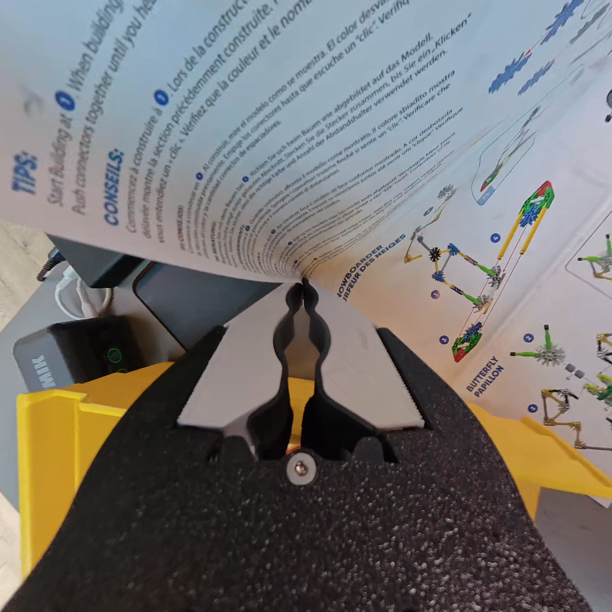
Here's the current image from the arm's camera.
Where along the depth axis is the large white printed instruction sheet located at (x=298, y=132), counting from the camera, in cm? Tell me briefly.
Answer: Estimated at 7.6 centimeters.
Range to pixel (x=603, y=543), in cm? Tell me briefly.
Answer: Estimated at 20.6 centimeters.
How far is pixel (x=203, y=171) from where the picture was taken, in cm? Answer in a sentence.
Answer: The camera is 8.3 centimeters from pixel (x=203, y=171).
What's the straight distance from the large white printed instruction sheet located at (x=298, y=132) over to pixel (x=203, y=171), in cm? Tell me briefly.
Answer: About 3.2 centimeters, straight-line.
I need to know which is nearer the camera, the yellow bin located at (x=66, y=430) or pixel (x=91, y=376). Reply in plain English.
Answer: The yellow bin located at (x=66, y=430), by the look of it.
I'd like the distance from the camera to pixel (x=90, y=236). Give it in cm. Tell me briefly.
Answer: About 7.1 centimeters from the camera.
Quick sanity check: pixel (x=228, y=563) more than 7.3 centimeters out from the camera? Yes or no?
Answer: No.
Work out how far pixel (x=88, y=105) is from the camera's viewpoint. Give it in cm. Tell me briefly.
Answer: Roughly 6.1 centimeters from the viewpoint.
